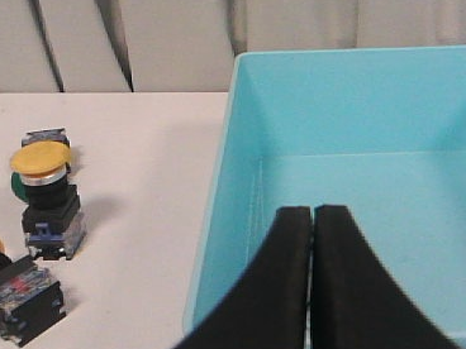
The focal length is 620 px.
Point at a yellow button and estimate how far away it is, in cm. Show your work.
Pixel: (39, 158)
Edges: (12, 158), (70, 158)
Span in the image = 70 - 12 = 58 px
True span ≈ 3.9 cm
Depth = focal length * true span / span in the image = 620 * 3.9 / 58 = 41.7 cm
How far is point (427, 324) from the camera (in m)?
0.075
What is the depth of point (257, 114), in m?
0.540
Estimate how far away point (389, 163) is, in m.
0.549
